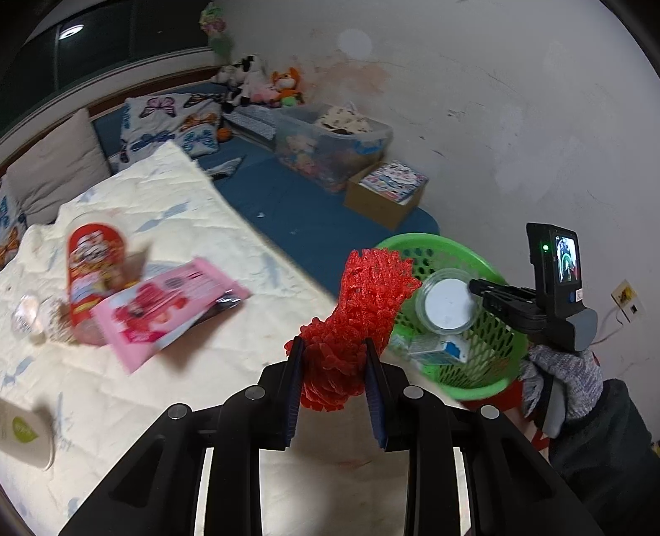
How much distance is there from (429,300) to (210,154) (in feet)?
4.054

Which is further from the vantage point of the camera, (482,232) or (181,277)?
(482,232)

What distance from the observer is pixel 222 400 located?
169 millimetres

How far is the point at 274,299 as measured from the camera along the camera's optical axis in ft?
0.788

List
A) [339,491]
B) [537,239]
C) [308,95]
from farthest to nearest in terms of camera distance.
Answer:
[308,95], [537,239], [339,491]

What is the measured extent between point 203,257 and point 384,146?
891mm

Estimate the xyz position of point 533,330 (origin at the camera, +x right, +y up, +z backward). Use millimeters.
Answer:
(181, -53, -171)

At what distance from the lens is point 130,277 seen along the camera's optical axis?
22.9 cm

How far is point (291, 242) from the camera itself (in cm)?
74.3

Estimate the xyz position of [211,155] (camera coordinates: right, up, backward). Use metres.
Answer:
(-0.587, 0.564, -1.102)

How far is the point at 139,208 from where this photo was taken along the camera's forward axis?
307 millimetres

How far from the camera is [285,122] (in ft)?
2.939

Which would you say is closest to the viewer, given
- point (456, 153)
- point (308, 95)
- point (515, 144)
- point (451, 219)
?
point (515, 144)

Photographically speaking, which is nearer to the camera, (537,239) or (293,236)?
(537,239)

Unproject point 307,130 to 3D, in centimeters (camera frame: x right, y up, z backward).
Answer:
(-8.1, 49.9, -83.5)

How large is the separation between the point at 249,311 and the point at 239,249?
8.3 cm

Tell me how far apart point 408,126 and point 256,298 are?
3.021ft

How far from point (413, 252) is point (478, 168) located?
597 millimetres

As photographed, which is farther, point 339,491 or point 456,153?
point 456,153

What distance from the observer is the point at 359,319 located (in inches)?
4.95

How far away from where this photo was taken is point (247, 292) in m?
0.241

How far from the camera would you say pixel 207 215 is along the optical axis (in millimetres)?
311

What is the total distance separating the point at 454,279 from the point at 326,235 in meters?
0.497
